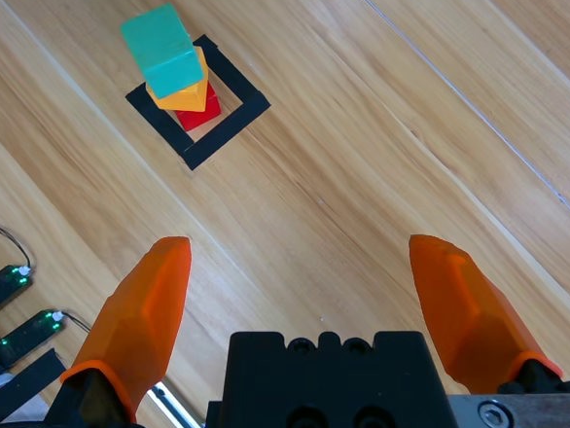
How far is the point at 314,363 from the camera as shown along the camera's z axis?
2.90 inches

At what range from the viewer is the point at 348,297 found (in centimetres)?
35.8

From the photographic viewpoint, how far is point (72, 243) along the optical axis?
35.4 centimetres

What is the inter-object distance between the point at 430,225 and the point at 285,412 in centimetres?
33.9

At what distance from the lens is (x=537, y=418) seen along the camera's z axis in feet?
0.23

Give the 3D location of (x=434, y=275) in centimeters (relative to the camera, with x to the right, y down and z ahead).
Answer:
(4.7, 2.0, 12.0)

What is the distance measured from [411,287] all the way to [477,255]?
73mm

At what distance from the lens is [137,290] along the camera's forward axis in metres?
0.11

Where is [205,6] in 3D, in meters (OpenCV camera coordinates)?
(-0.082, -0.215, 0.400)

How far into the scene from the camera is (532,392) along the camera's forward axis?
0.08m

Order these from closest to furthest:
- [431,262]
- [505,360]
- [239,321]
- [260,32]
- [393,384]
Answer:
1. [393,384]
2. [505,360]
3. [431,262]
4. [239,321]
5. [260,32]

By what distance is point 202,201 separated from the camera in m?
0.37

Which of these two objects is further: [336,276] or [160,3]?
[160,3]

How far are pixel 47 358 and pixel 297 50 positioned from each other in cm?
37.9

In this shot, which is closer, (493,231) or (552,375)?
(552,375)

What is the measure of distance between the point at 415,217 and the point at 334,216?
81mm

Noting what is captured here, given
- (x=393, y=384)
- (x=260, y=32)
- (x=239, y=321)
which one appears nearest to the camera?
(x=393, y=384)

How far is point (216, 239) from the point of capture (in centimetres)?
36.1

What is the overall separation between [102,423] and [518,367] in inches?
3.80

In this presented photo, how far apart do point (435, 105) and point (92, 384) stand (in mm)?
395

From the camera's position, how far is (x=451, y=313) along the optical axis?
10.7 cm

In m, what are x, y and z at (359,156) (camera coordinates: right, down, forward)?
(0.074, -0.057, 0.380)

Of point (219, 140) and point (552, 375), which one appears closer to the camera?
point (552, 375)
